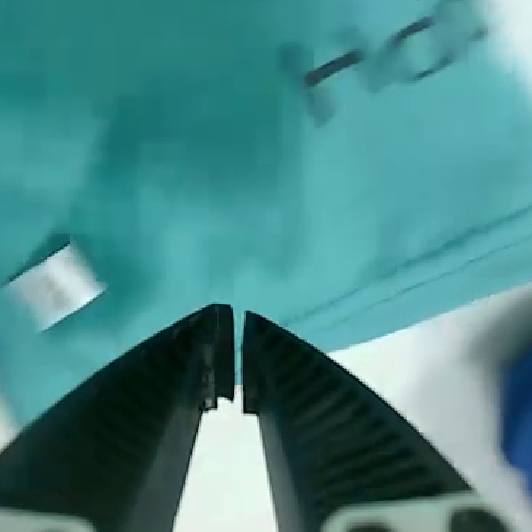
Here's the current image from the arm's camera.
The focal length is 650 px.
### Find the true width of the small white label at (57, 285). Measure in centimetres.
1.9 centimetres

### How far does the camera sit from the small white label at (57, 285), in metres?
0.176 metres

